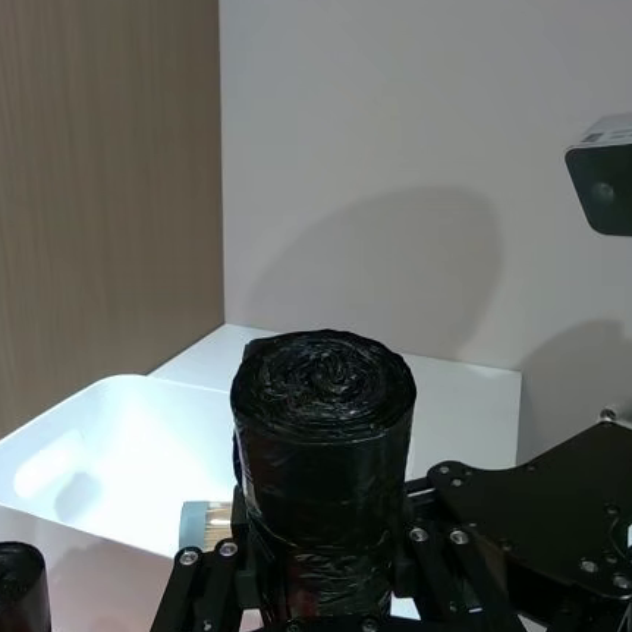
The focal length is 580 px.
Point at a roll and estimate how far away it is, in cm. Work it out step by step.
Location: (321, 401)
Opposite edges: (241, 478), (403, 469)
Apparent span = √((403 - 241)² + (478 - 469)²) = 162 px
Real span ≈ 4.1 cm
Depth = focal length · real span / apparent span = 580 · 4.1 / 162 = 14.7 cm
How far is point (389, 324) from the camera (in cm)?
90.2
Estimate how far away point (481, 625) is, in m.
0.130
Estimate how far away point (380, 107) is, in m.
0.807
